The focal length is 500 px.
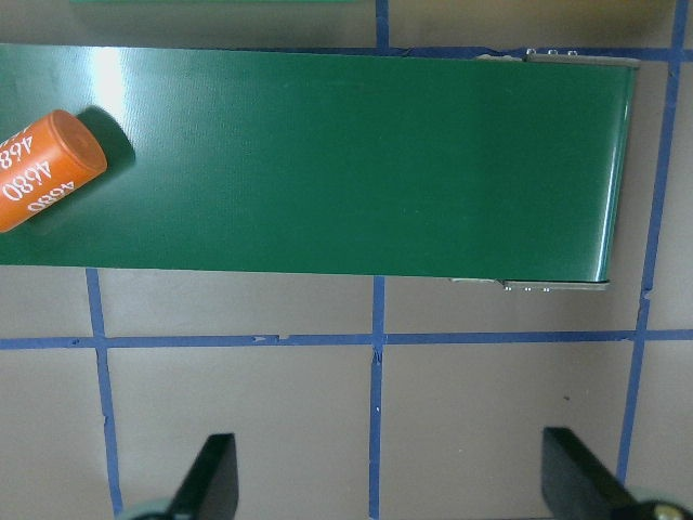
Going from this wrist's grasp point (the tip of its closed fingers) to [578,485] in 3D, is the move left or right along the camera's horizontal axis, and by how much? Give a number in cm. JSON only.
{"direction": "right", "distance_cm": 4.4}

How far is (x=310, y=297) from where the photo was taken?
1.443 feet

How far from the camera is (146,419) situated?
463 mm

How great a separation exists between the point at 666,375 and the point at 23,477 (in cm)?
61.1

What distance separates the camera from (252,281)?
0.435m

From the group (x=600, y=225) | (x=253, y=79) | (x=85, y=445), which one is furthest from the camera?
(x=85, y=445)

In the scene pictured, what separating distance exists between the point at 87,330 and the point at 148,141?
0.196 m

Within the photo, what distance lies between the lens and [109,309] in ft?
1.437

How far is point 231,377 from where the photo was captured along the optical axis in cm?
45.5

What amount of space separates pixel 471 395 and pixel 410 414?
5.8cm

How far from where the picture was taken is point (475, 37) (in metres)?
0.396

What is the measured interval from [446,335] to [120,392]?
29.9 centimetres

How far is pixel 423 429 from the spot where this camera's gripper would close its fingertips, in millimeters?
333

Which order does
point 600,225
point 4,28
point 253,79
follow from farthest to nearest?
point 4,28 > point 600,225 > point 253,79

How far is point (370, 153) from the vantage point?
348mm

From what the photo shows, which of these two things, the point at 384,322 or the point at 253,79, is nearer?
the point at 253,79

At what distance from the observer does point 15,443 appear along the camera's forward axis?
46.5 centimetres

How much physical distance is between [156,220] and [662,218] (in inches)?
16.24

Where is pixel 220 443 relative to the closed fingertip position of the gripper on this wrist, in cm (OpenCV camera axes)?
(-4.7, -0.8, -2.3)

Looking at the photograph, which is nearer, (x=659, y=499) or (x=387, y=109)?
(x=387, y=109)

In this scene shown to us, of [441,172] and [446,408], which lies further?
[446,408]

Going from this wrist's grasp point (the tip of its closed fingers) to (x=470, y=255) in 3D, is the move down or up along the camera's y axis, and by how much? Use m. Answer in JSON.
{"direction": "up", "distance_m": 0.061}

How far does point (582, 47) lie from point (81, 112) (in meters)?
0.378

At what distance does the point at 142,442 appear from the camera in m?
0.468

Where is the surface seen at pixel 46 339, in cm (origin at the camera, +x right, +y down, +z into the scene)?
(-26.7, 7.0, 44.3)

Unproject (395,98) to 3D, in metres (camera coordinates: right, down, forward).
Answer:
(0.032, -0.109, 0.340)

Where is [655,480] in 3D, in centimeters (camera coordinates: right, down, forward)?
(30.1, 21.6, 49.1)
